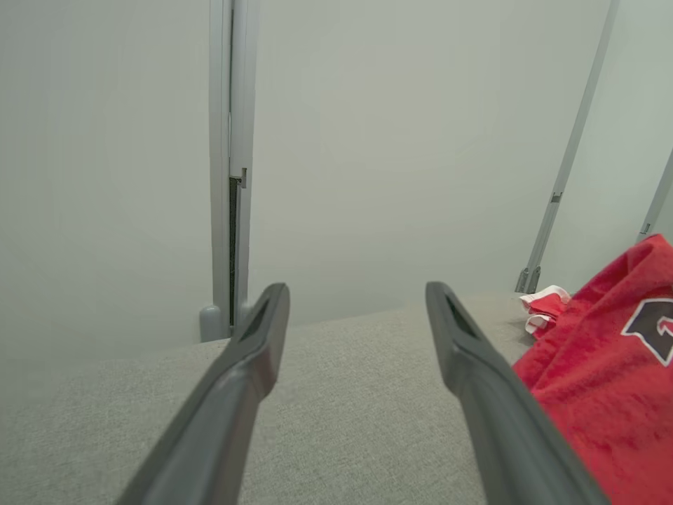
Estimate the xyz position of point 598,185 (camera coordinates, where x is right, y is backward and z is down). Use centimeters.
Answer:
(85.9, -104.9, -22.2)

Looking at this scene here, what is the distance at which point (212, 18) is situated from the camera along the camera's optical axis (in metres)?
0.53

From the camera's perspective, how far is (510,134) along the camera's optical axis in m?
0.88

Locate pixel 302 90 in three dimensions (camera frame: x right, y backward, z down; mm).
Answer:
(-57, -613, -281)

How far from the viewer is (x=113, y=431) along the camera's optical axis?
0.795 ft

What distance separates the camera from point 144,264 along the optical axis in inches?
22.93

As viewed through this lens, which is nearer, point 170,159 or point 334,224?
point 170,159

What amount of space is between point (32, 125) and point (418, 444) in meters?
0.60

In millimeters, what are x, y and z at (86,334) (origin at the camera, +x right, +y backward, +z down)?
(-401, -570, 132)

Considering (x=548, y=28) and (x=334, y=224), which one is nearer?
(x=334, y=224)

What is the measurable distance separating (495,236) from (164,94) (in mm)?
878

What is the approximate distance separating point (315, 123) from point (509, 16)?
0.55 metres

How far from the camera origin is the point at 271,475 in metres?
0.21

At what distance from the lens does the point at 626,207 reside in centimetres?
103.2

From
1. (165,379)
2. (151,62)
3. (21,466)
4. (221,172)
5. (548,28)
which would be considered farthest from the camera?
(548,28)

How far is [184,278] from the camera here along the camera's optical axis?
2.027ft

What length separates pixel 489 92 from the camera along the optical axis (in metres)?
0.81

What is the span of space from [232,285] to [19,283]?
1.002 feet

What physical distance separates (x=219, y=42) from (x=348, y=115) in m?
0.24

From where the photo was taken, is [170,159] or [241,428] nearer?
[241,428]

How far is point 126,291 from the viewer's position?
22.88 inches

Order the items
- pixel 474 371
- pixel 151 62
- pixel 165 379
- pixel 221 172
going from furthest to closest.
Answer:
pixel 221 172
pixel 151 62
pixel 165 379
pixel 474 371

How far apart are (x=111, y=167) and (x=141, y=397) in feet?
1.26
